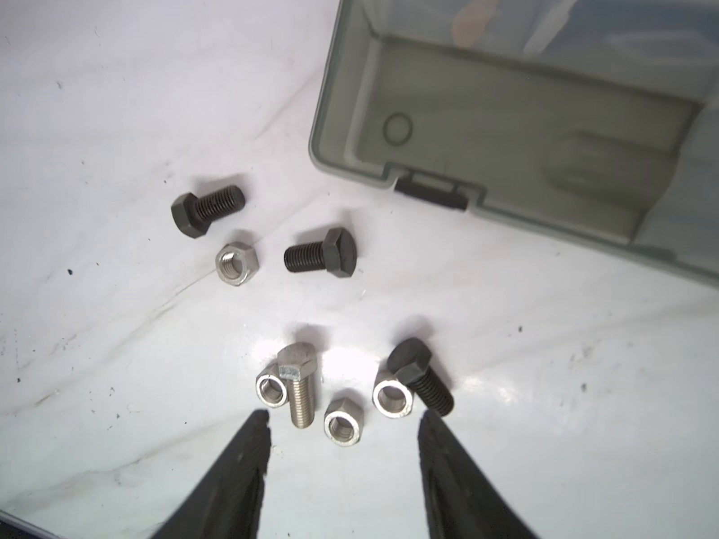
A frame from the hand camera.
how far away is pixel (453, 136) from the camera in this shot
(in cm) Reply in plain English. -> About 15.7 centimetres.
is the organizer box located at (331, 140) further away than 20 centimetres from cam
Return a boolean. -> False
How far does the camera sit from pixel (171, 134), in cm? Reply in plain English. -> That's 19.3 centimetres.
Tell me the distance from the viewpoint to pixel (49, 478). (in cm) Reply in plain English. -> 30.0 centimetres from the camera.
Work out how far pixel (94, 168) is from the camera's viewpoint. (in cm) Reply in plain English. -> Around 21.2 centimetres.
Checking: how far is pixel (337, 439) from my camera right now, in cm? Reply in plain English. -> I'd estimate 19.5 centimetres.
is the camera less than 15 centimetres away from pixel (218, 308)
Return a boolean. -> False
